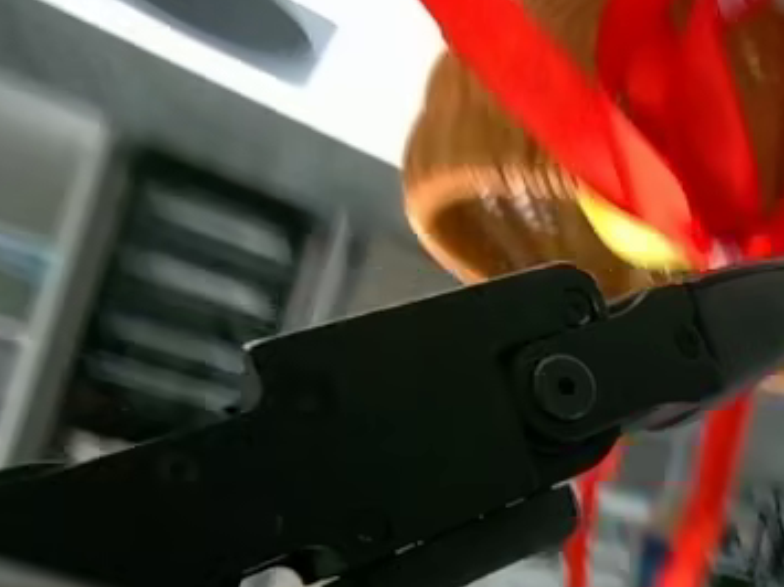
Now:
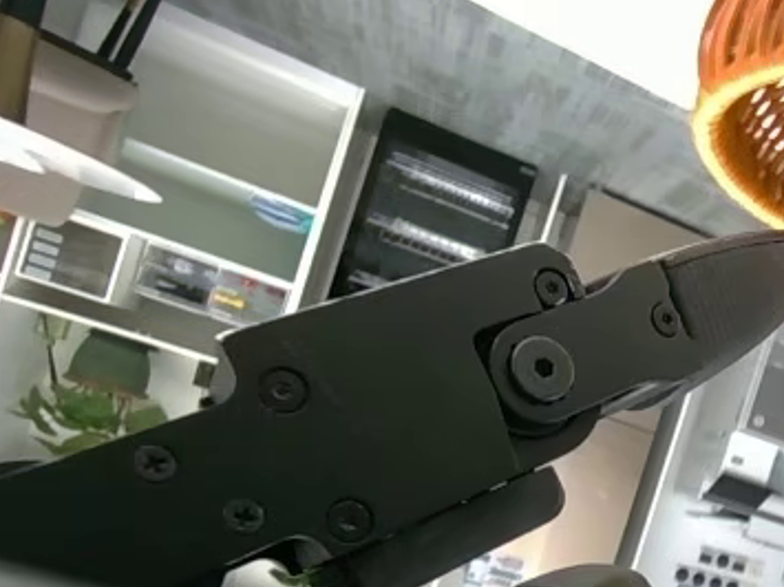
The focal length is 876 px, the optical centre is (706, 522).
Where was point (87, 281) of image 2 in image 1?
out of view
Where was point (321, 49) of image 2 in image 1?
[54, 83]
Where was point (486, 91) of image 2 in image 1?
[254, 136]
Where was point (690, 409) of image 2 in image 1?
hidden
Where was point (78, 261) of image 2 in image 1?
out of view
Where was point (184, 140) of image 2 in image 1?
out of view
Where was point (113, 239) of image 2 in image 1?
out of view
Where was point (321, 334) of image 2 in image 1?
on the gripper
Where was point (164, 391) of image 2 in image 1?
out of view
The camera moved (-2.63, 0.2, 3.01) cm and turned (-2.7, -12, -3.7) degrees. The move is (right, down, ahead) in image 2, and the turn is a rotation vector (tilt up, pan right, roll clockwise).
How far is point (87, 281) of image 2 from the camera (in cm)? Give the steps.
Match in image 1: out of view, so can't triangulate
Estimated depth: about 319.9 cm
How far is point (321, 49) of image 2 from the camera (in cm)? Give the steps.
Match in image 1: (54, 83)
Lens distortion: too large to triangulate
Estimated depth: about 285.6 cm
